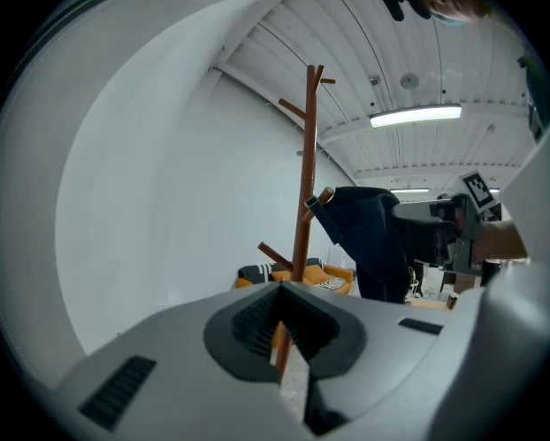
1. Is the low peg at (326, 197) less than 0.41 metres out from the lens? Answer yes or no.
Yes
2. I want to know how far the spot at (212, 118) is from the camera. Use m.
Close to 0.932 metres.
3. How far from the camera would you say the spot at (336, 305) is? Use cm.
The depth is 6.7 centimetres.
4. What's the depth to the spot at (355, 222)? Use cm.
Estimated at 19.3 centimetres.
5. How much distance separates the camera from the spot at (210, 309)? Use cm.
Depth: 6.4 centimetres.
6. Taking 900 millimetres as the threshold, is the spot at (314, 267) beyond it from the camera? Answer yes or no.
Yes
